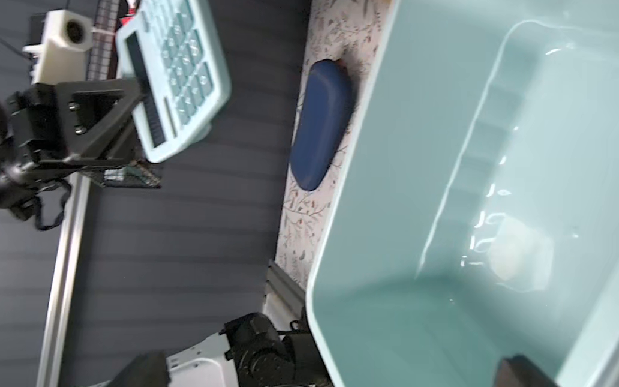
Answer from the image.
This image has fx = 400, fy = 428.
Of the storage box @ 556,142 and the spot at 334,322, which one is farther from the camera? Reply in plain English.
It would be the spot at 334,322.
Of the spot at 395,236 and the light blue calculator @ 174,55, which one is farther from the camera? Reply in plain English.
It would be the spot at 395,236.
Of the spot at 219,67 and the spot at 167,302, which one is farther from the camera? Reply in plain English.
It would be the spot at 167,302.
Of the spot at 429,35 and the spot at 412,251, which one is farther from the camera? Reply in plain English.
It would be the spot at 412,251.
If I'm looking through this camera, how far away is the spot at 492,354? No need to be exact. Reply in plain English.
I'd estimate 0.34 metres.
